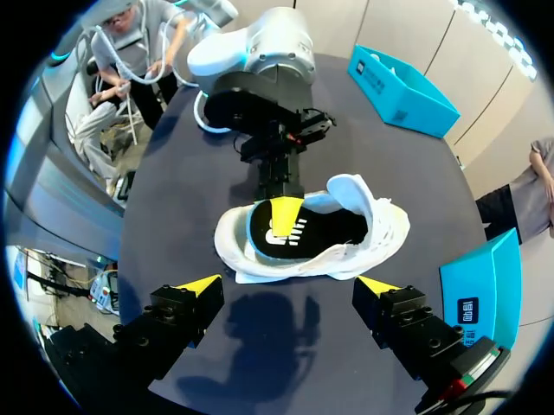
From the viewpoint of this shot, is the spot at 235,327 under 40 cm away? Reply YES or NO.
YES.
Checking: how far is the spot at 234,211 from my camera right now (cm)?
About 17.9 cm.
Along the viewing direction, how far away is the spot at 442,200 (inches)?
About 13.6 in.
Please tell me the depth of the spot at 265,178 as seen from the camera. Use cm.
About 18.8 cm.
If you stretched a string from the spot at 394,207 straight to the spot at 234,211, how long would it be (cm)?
About 22.5 cm.
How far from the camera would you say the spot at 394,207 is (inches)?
About 9.6 in.
